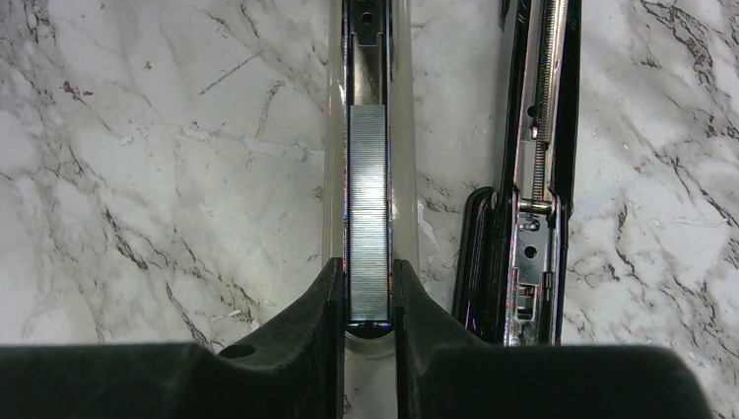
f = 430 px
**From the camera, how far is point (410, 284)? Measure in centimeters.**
11.5 centimeters.

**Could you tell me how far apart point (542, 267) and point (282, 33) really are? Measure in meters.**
0.139 meters.

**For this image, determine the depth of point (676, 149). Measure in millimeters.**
159 millimeters.

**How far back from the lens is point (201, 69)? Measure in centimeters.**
18.3 centimeters.

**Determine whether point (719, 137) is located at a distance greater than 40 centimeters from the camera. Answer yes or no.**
No.

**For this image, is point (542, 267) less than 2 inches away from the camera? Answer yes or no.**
No.

